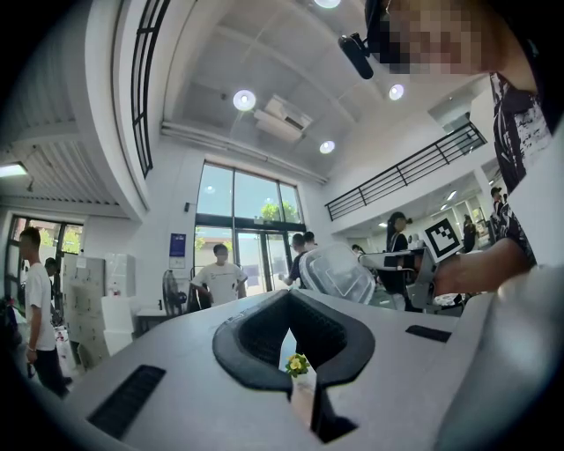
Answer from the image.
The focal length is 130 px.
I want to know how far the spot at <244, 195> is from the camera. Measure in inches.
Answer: 156.1
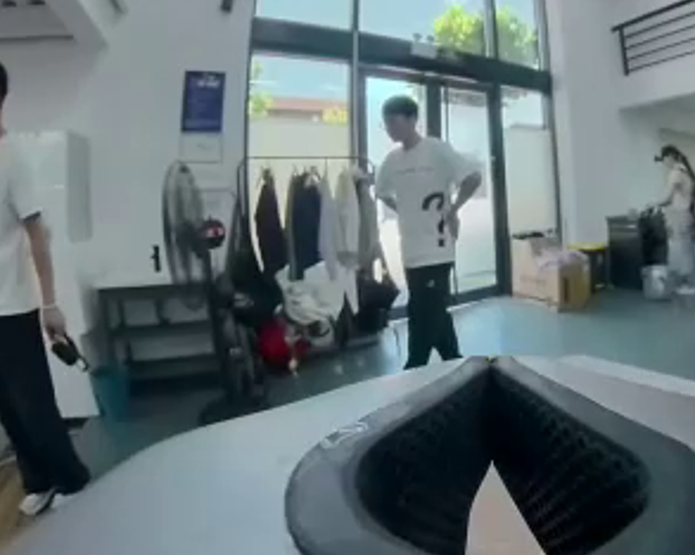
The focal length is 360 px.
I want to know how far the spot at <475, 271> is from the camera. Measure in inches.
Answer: 151.5
